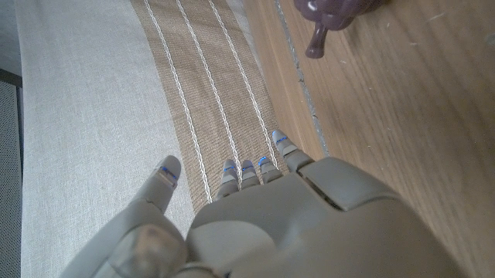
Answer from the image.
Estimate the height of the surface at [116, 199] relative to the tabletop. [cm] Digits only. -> 51.6
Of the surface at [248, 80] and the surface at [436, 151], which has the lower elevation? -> surface at [436, 151]
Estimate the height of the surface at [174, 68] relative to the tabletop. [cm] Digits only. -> 27.8
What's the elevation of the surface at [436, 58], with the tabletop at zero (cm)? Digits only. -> 0.0
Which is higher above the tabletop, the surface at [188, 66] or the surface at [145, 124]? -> surface at [145, 124]
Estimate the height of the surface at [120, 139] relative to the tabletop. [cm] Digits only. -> 48.6
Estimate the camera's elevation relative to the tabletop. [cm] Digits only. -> 11.7
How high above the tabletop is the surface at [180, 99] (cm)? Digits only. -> 27.8
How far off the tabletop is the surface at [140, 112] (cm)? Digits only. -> 41.4
